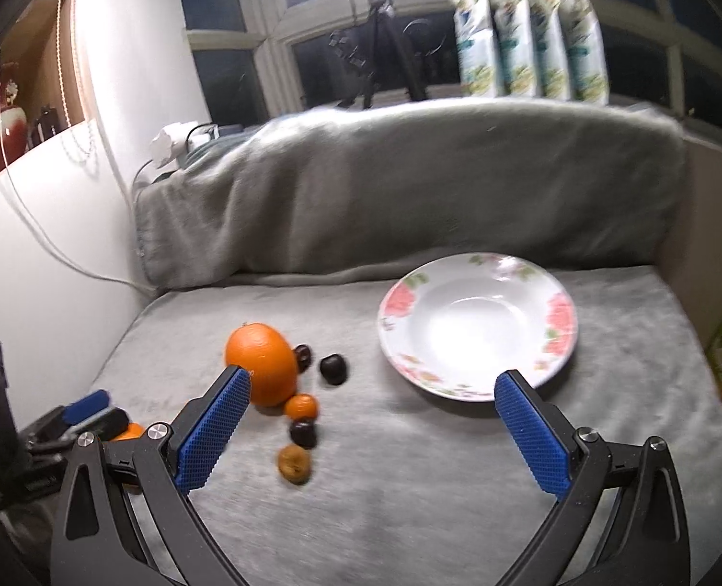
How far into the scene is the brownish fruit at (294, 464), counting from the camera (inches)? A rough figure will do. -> Somewhere near 7 inches.
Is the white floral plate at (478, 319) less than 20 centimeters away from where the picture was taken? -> no
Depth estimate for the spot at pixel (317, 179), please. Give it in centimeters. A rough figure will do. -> 30 centimeters, roughly.
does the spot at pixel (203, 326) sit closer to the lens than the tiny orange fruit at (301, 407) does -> no
